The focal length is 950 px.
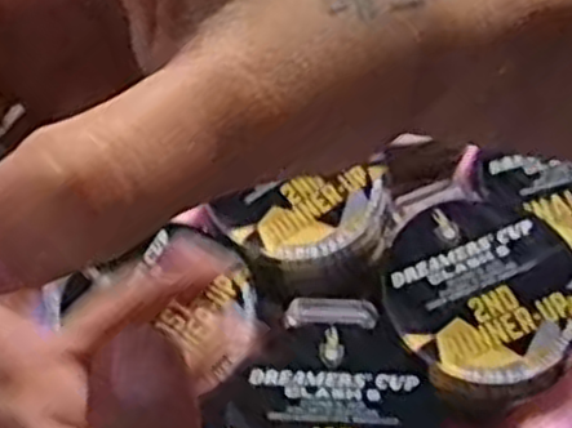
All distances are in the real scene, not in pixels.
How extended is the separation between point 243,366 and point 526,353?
10.4 cm

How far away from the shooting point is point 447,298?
37.0 cm

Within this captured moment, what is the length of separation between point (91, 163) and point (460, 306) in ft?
0.849

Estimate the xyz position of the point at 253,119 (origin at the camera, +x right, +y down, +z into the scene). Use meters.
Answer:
(-0.005, -0.014, 0.142)

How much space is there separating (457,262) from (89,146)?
0.265 metres

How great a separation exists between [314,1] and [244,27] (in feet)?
0.041

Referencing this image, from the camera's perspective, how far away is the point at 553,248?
380 mm

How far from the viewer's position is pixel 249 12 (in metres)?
0.149

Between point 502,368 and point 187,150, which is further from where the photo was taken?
point 502,368

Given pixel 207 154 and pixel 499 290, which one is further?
pixel 499 290

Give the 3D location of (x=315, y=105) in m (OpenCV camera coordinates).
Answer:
(0.004, -0.017, 0.148)

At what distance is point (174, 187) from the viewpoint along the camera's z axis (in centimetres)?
13.6

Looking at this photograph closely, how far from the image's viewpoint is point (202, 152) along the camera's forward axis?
0.138 metres

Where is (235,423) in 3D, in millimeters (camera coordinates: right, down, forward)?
(-18, 76, 343)

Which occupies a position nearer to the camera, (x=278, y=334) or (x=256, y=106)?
(x=256, y=106)

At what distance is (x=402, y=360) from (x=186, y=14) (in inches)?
9.06

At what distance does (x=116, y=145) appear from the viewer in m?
0.132

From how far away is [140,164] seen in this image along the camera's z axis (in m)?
0.133

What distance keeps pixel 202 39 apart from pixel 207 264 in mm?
83

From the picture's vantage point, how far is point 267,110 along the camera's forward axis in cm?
14.3

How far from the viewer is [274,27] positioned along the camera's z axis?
0.483 feet
